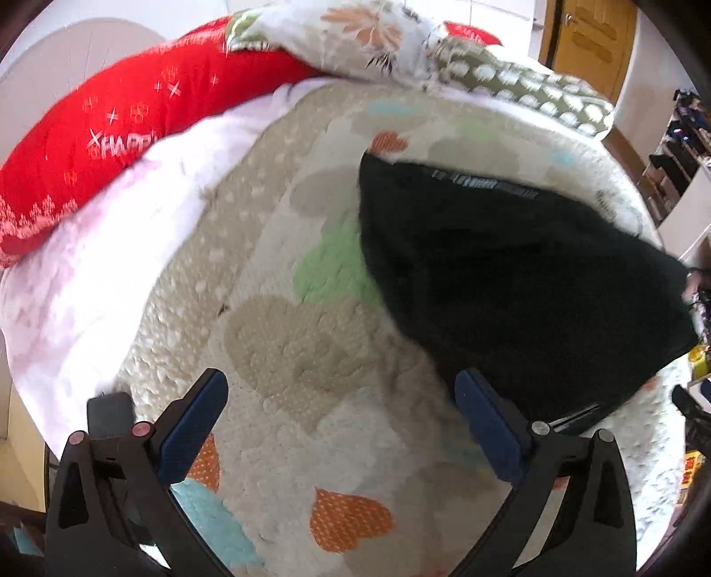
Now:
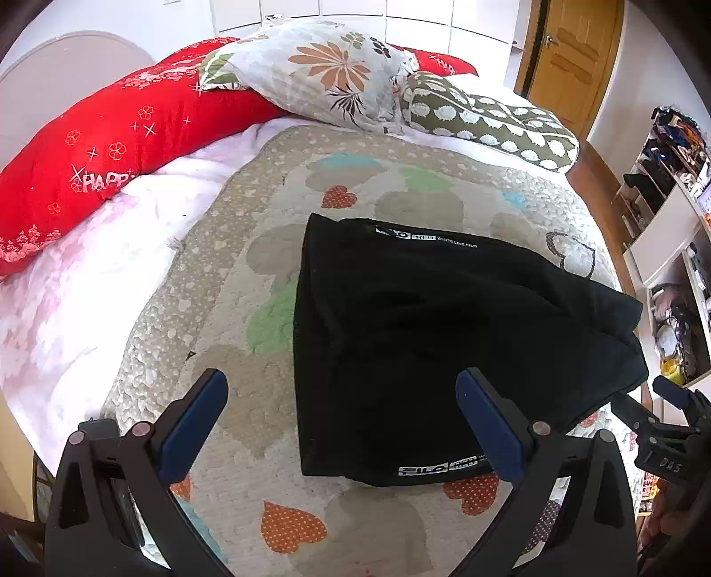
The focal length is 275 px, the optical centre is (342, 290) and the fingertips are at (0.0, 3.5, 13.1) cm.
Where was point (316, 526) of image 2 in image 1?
[381, 516]
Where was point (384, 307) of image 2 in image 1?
[456, 245]
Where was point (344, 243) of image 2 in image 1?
[403, 182]
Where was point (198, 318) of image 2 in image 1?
[233, 267]
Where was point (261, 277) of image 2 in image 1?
[308, 219]
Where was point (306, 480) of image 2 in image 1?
[370, 459]
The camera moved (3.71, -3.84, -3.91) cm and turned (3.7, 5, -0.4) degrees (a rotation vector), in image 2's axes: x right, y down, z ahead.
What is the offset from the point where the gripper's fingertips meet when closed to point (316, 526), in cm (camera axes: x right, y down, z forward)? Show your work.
In image 1: (381, 516)
Lens distortion: too large to triangulate
Depth by eye ≈ 17.2 cm
Right of the camera ≈ -2.3 cm
Down from the camera ≈ 20.5 cm
Offset = (right, down, depth) − fingertips = (-2.3, 20.5, 17.2) − (0.0, 3.5, 13.1) = (-2.3, 17.0, 4.1) cm
Would closing now pinch that exact spot? no
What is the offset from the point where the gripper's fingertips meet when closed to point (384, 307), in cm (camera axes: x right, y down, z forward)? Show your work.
In image 1: (456, 245)
Lens distortion: too large to triangulate
Depth by eye ≈ 25.8 cm
Right of the camera = (x − centre x) × depth ÷ focal length = (384 − 342) × 25.8 ÷ 275 = 3.9 cm
Down from the camera = (y − centre y) × depth ÷ focal length = (307 − 290) × 25.8 ÷ 275 = 1.6 cm
Offset = (right, down, depth) − fingertips = (3.9, 1.6, 25.8) − (0.0, 3.5, 13.1) = (3.9, -1.9, 12.7) cm
Would closing now pinch that exact spot? no
